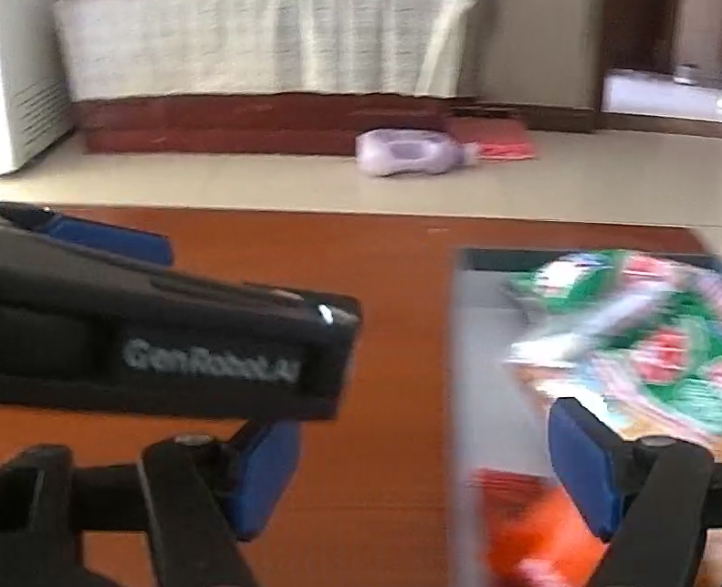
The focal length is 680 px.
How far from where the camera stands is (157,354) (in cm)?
11.2

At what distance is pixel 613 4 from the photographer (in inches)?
80.49

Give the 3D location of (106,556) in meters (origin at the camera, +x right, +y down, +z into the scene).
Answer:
(-0.110, 0.112, 0.257)

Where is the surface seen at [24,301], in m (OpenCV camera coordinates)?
(-0.051, 0.002, 0.093)

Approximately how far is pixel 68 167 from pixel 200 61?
545mm

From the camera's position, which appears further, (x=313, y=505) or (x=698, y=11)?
(x=698, y=11)

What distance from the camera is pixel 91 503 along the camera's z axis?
83 mm

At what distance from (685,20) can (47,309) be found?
385.0 centimetres

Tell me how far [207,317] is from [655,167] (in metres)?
2.115

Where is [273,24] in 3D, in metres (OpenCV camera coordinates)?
(-0.260, -0.758, 1.801)

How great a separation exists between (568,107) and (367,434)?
2.175 meters

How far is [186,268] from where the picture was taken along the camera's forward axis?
0.475m

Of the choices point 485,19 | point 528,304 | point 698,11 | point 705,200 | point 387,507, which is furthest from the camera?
point 698,11

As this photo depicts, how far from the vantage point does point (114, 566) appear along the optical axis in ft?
0.828

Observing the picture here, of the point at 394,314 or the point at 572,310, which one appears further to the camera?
the point at 394,314

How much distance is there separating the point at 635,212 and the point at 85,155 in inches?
67.37

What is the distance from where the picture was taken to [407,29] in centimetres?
177.1

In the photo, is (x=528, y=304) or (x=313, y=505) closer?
(x=313, y=505)

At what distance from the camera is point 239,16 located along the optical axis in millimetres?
1801

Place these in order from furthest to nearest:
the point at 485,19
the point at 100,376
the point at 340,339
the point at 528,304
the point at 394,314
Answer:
the point at 485,19 → the point at 394,314 → the point at 528,304 → the point at 340,339 → the point at 100,376

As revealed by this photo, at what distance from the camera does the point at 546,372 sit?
279 mm

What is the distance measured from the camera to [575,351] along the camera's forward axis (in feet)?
0.905

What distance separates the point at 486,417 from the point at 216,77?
71.20 inches
